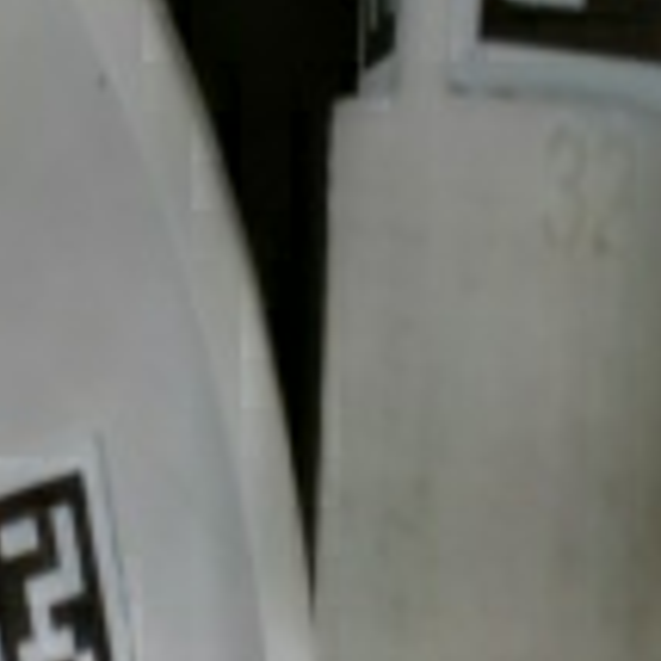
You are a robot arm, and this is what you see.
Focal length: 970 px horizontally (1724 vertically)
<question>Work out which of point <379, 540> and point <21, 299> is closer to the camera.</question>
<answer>Point <379, 540></answer>
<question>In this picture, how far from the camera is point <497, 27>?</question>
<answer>0.095 metres</answer>
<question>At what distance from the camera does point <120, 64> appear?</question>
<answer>0.110 metres</answer>
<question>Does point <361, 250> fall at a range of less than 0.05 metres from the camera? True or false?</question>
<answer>False</answer>
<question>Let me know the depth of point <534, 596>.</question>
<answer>0.095 metres</answer>
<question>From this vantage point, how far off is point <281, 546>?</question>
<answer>0.119 metres</answer>
